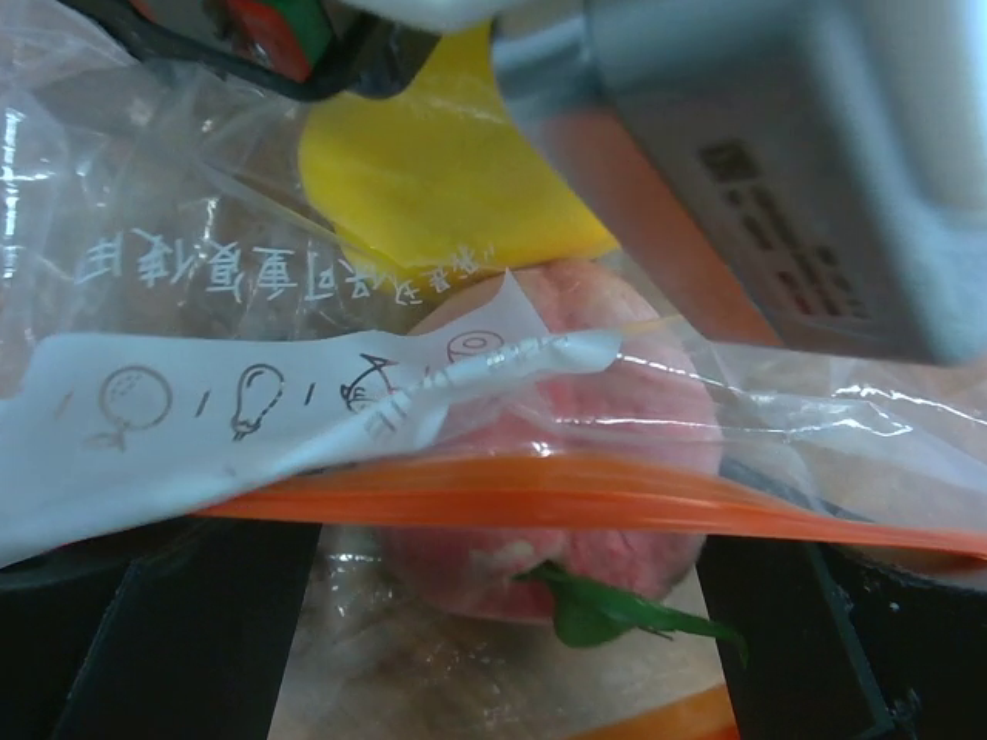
1. Which one is the hand closer to, the yellow lemon @ (440, 199) or the white printed label @ (134, 447)?
yellow lemon
2. what sideways move puts the gripper in line with the pink fruit @ (656, 412) (centimetres)? Digits only. Positive means right.
+2.6
